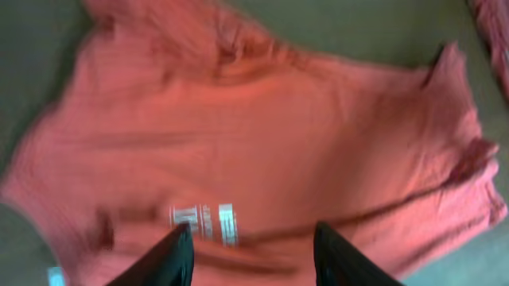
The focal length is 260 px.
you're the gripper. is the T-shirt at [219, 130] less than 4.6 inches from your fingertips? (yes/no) no
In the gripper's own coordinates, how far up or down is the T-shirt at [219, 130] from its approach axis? down 1.7 inches
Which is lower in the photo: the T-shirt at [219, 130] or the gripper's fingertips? the gripper's fingertips
